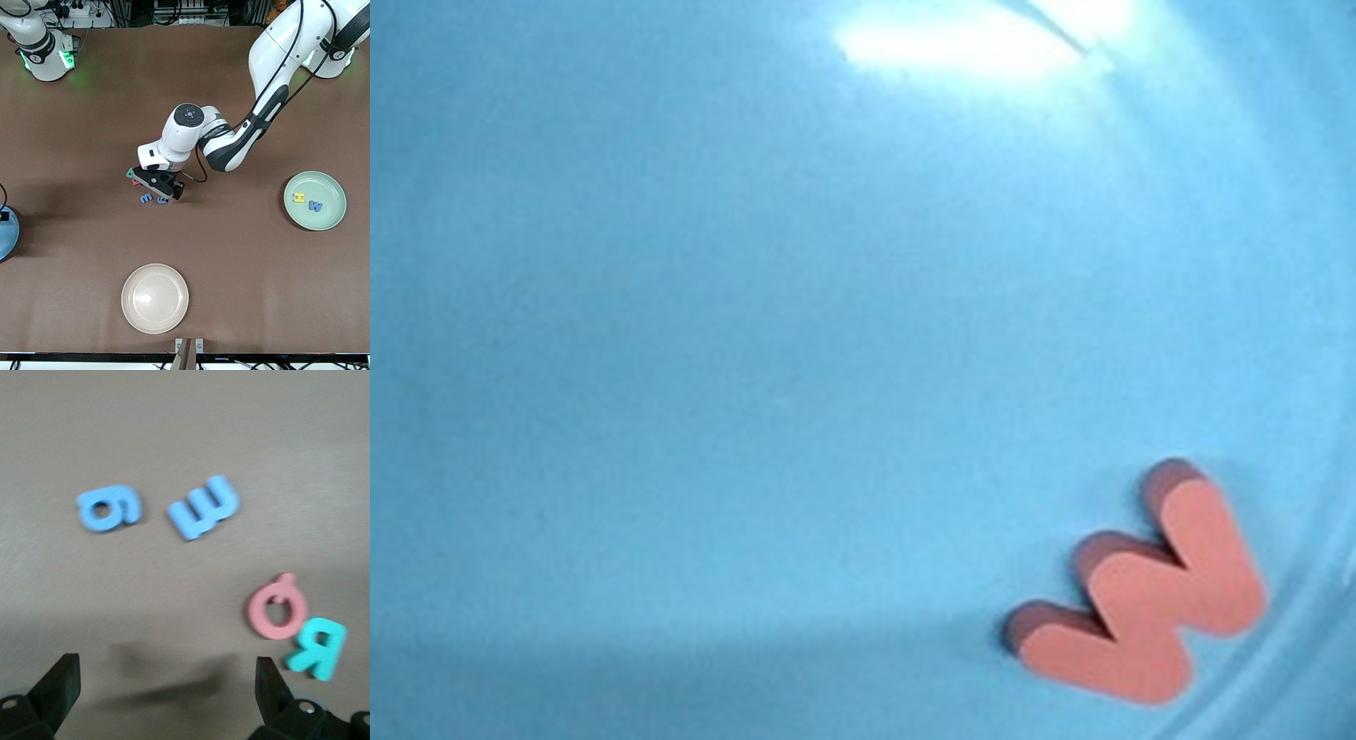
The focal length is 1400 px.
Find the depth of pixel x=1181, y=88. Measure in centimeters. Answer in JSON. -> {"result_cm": 18.8}
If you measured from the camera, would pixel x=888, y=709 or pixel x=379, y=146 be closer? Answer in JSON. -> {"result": "pixel x=379, y=146"}
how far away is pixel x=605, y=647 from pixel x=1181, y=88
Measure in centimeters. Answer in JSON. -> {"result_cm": 10.8}
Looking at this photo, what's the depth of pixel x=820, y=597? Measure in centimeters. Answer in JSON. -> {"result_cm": 20.2}
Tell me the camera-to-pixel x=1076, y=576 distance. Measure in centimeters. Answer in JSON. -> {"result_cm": 20.5}
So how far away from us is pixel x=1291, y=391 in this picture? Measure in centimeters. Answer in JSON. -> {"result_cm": 20.1}
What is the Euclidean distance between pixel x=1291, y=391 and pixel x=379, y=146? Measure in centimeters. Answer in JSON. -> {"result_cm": 12.6}
